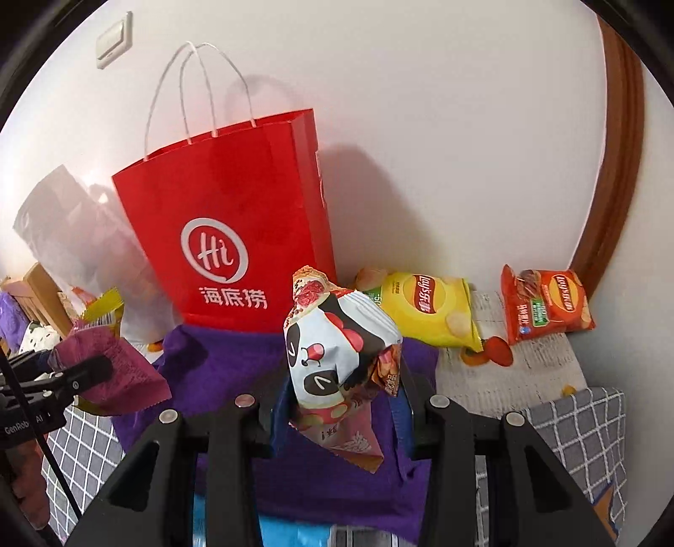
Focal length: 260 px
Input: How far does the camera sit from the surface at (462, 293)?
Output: 33.8 centimetres
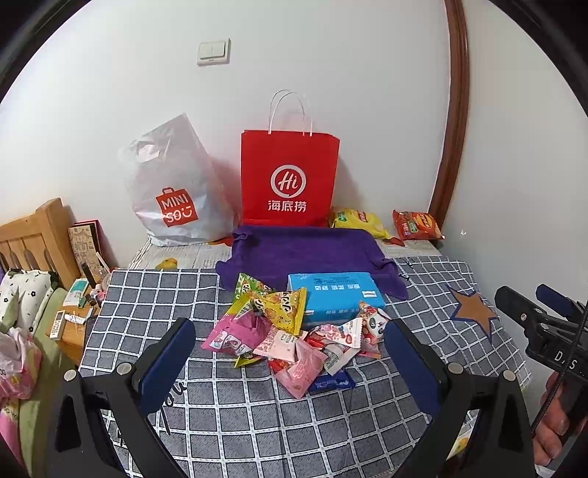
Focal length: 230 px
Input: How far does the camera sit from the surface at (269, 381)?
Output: 27.7 centimetres
